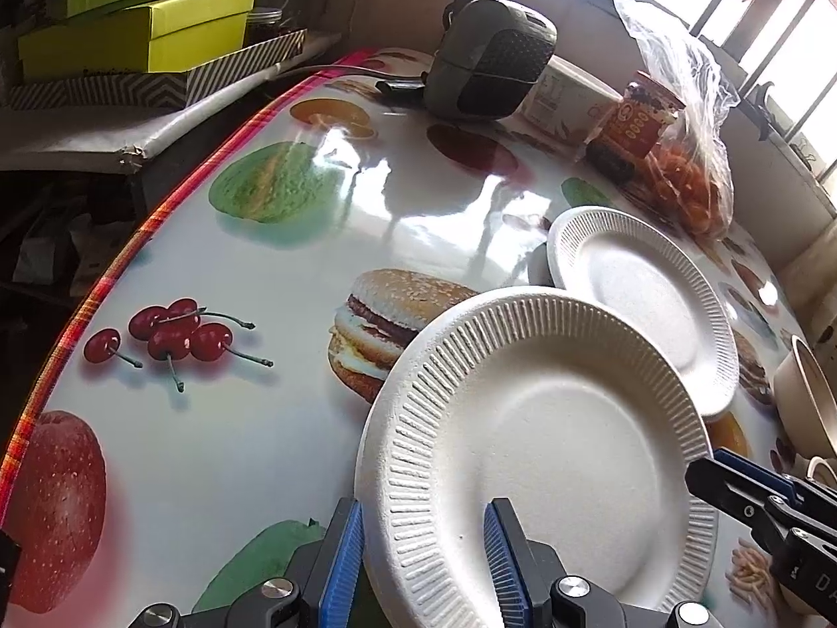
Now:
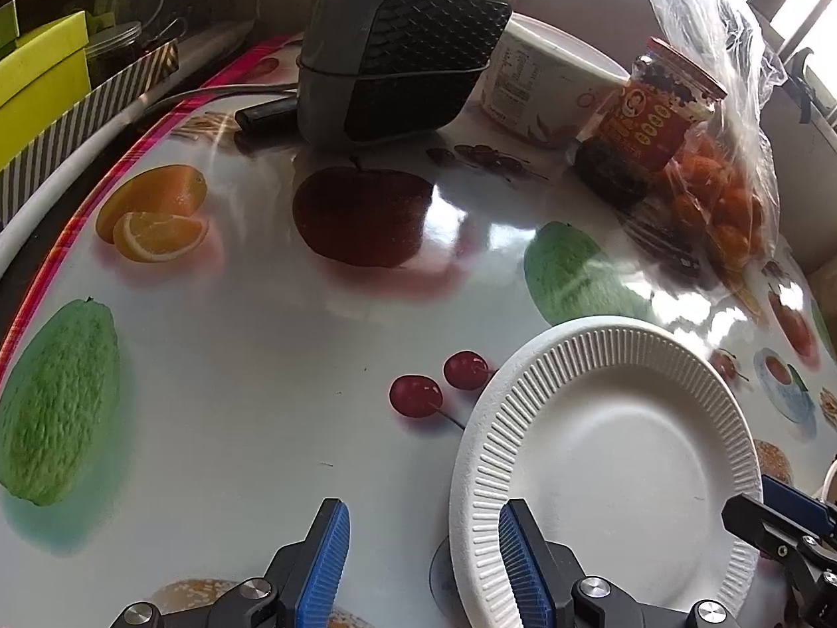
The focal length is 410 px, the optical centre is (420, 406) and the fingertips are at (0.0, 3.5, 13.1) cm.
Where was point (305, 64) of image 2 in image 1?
[442, 57]
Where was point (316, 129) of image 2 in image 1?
[435, 101]
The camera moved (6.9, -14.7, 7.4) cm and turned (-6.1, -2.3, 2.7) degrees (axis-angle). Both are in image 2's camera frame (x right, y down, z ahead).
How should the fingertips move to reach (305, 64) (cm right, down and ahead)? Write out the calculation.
Same point in image 1: (442, 57)
Lens distortion: too large to triangulate
Depth by eye: about 14.0 cm
Right of the camera: about -5.5 cm
Down from the camera: about -16.5 cm
From the fingertips = (right, down, depth) - fingertips = (-5.5, -16.5, 14.0) - (0.0, 3.5, 13.1) = (-5.5, -20.0, 0.9) cm
If I closed now, would that point be between the fingertips? no
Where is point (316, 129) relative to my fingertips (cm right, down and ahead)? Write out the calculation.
Same point in image 1: (435, 101)
Lens distortion: too large to triangulate
Depth by eye: about 17.8 cm
Right of the camera: about -5.6 cm
Down from the camera: about -14.8 cm
From the fingertips = (right, down, depth) - fingertips = (-5.6, -14.8, 17.8) - (0.0, 3.5, 13.1) = (-5.6, -18.3, 4.7) cm
If I closed now, would that point be between the fingertips? no
